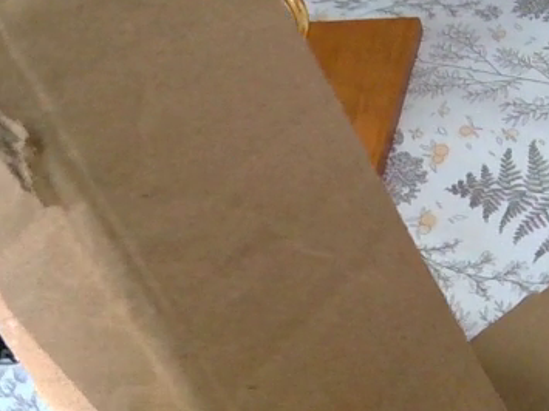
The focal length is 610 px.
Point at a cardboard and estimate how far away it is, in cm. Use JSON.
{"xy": [129, 152], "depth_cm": 8.3}
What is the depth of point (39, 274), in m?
0.089
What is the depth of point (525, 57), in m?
0.472
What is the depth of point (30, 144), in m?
0.076
